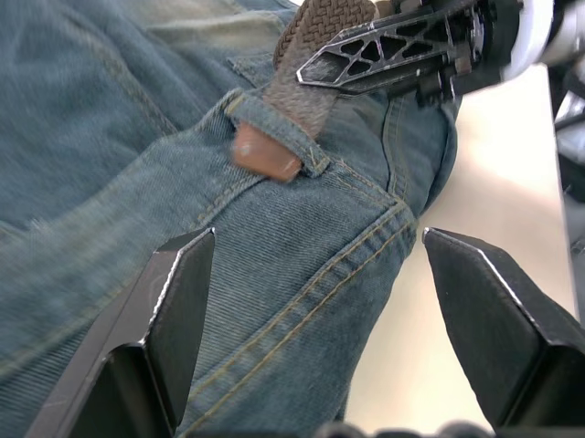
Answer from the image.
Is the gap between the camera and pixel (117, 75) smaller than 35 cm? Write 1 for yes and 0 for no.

1

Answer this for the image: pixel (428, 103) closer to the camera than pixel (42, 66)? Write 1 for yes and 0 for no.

0

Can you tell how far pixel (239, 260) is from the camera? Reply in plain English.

Estimated at 13.4 cm.

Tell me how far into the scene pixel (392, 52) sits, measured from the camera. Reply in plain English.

17.0 cm, roughly.

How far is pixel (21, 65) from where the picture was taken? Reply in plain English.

Somewhere near 16.8 cm.

